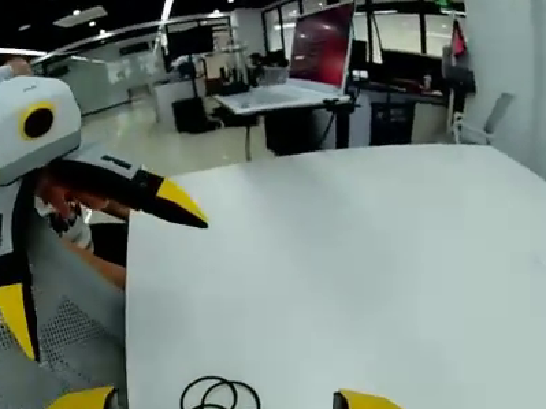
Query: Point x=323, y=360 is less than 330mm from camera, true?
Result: yes
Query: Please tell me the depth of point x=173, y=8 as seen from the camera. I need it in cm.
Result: It's roughly 417.6cm from the lens.
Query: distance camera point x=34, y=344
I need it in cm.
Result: It's roughly 11.5cm from the lens.
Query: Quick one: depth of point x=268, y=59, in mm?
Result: Estimated at 4531mm.
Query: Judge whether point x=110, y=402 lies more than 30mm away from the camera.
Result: yes
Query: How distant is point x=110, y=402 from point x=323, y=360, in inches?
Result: About 7.2in.
